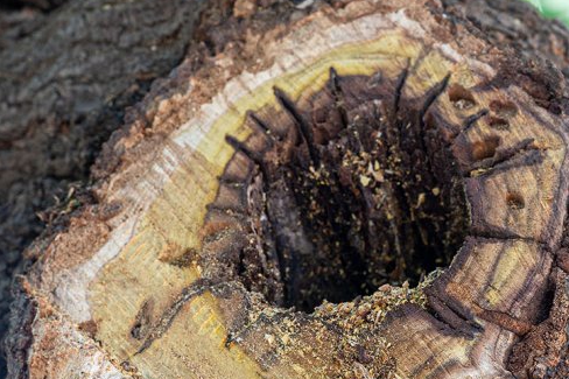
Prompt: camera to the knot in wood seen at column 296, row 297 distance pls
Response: Roughly 42.8cm.

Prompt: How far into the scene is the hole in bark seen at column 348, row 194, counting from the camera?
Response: Looks like 42.7cm.

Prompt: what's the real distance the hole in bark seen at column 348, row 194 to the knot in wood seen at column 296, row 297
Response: Estimated: 2.9cm.

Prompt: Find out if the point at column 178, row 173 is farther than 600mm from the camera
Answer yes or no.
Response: No.

